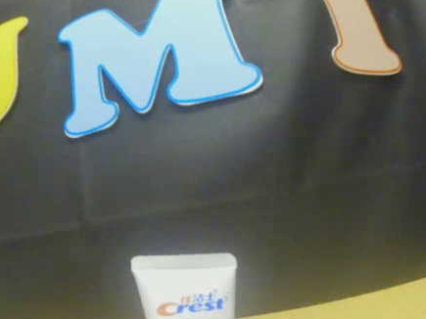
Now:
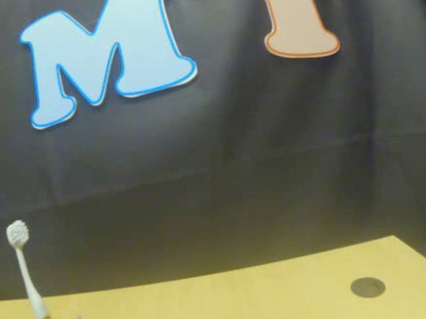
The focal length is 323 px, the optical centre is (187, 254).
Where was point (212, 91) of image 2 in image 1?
[278, 103]
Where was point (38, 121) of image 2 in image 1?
[72, 129]
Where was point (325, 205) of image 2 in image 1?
[389, 237]
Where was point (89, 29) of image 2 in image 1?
[138, 30]
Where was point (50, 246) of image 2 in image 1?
[76, 273]
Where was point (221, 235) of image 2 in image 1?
[279, 268]
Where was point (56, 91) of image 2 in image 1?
[96, 95]
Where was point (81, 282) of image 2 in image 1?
[109, 316]
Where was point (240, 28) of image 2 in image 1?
[305, 38]
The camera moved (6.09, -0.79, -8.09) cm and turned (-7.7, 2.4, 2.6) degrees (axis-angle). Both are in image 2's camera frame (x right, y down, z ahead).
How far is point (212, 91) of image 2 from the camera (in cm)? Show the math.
Same point in image 1: (278, 103)
Lens distortion: too large to triangulate
Depth ≈ 46.6 cm
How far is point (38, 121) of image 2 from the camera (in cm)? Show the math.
Same point in image 1: (72, 129)
Lens distortion: too large to triangulate
Depth ≈ 51.9 cm
